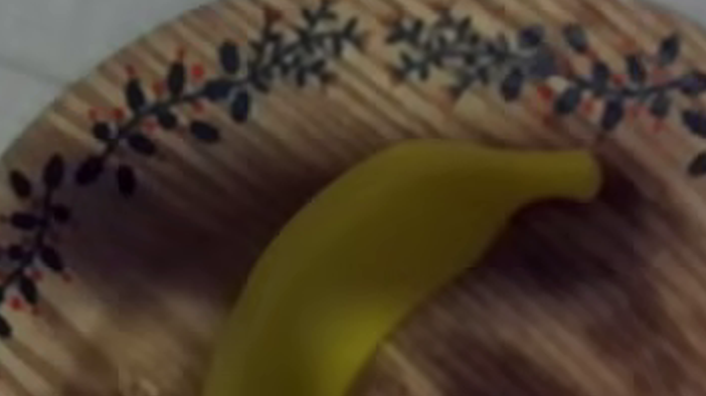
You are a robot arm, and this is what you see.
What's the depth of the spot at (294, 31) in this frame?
About 21.0 cm
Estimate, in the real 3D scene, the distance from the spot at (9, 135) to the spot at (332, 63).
About 10.6 cm
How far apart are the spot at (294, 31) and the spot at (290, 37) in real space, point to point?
About 0.2 cm
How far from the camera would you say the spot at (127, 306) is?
About 22.4 cm
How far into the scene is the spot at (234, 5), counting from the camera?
About 21.1 cm
